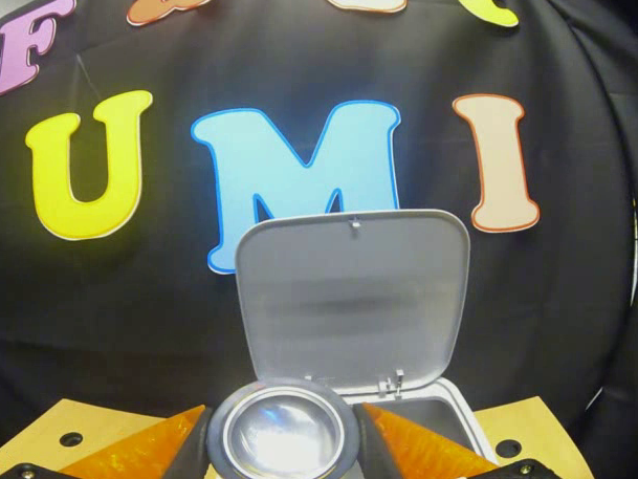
viewer distance to the spot at pixel (x=154, y=195):
50 cm
the spot at pixel (x=346, y=107) distance from lens:
51 cm
depth to the spot at pixel (x=480, y=142):
53 cm
depth of the spot at pixel (x=541, y=152):
54 cm
Distance (the spot at pixel (x=315, y=102), the spot at pixel (x=537, y=408)):
82 cm
lens-to-spot at pixel (x=315, y=102) distance:
51 cm
the spot at pixel (x=201, y=173) depth estimate:
51 cm
depth of the spot at pixel (x=537, y=408):
52 cm
